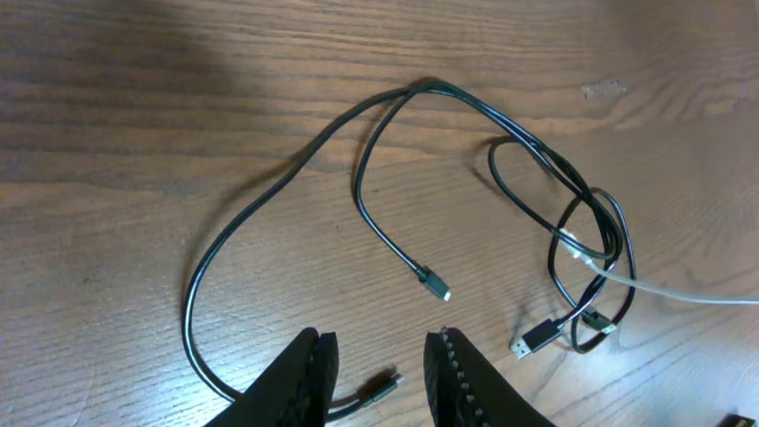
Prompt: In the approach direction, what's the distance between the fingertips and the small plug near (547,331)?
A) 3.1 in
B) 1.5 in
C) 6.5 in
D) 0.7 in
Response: C

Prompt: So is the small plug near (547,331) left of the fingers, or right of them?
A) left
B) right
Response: B

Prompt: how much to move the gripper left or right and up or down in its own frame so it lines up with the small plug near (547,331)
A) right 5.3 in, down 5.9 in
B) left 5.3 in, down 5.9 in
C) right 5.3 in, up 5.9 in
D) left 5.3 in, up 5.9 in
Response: A

